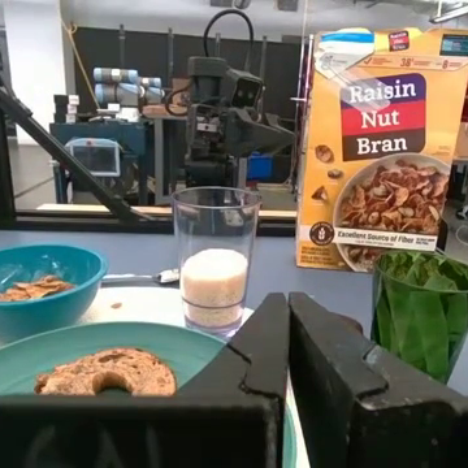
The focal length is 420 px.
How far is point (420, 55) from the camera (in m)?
0.519
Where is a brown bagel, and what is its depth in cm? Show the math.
Location: (121, 368)
Edges: (54, 371), (172, 372)
Apparent span = √((172 − 54)² + (372 − 371)²) = 118 px
Real span ≈ 8.7 cm
Distance from the camera = focal length × real span ÷ apparent span = 420 × 8.7 ÷ 118 = 31.0 cm
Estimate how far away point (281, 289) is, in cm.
55.2
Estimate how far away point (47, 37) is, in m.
4.479
